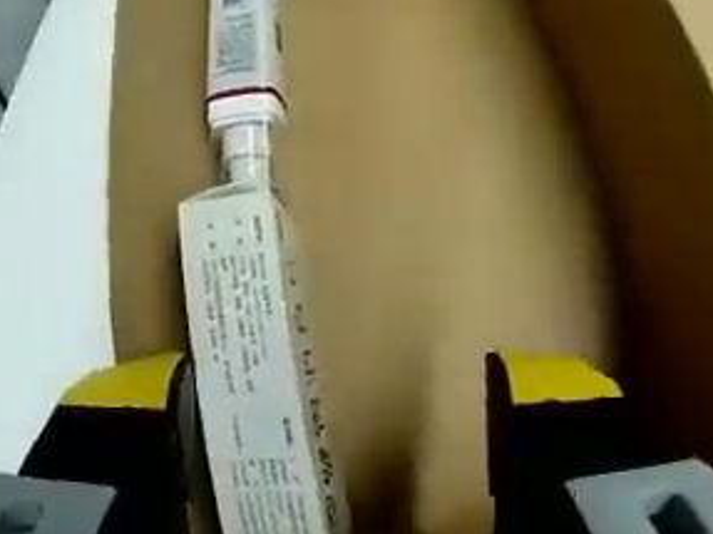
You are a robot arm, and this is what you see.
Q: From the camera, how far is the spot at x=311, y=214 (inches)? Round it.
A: It's roughly 8 in from the lens.
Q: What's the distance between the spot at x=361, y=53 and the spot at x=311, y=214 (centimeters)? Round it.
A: approx 7 cm
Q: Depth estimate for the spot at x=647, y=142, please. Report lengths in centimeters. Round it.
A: 14 cm from the camera.
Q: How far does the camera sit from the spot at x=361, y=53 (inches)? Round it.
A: I'd estimate 8 in.
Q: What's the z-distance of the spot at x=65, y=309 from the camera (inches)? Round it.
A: It's 8 in away.
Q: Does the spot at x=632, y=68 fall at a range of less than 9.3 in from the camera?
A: Yes
